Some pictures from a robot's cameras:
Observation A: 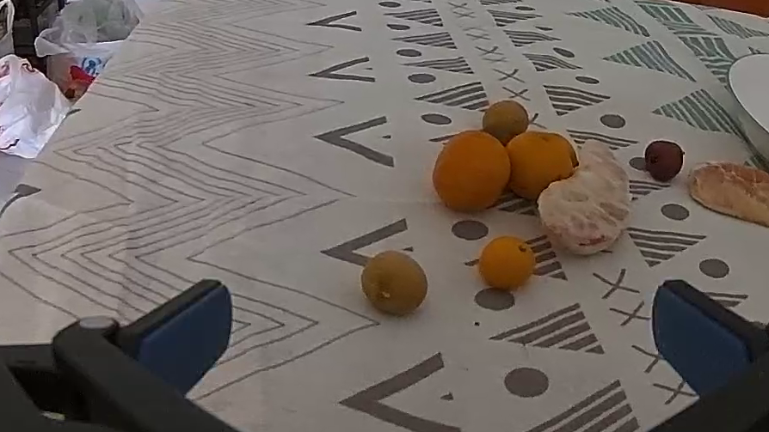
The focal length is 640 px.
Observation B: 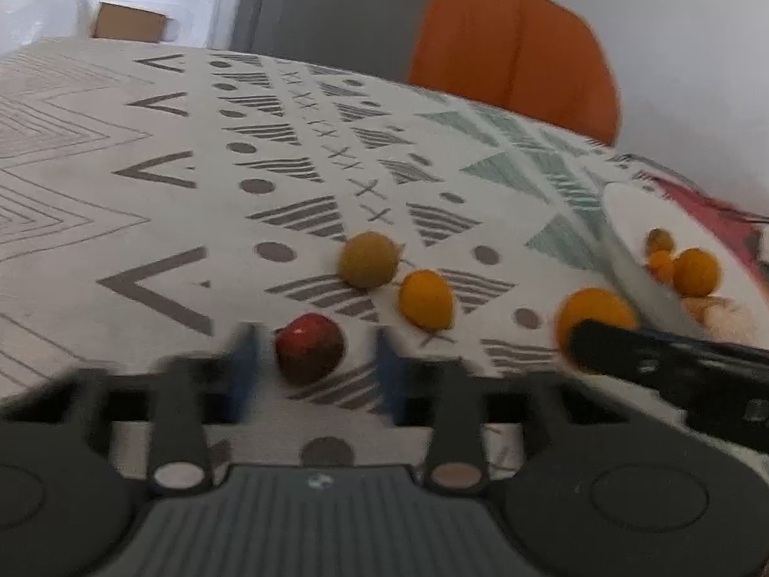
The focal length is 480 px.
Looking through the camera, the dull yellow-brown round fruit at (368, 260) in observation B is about 202 millimeters away.
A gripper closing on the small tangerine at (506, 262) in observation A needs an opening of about 26 millimeters.
